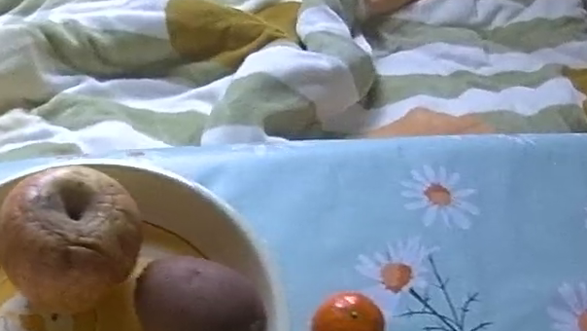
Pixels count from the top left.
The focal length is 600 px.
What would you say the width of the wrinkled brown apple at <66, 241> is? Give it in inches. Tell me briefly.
Around 2.7 inches across.
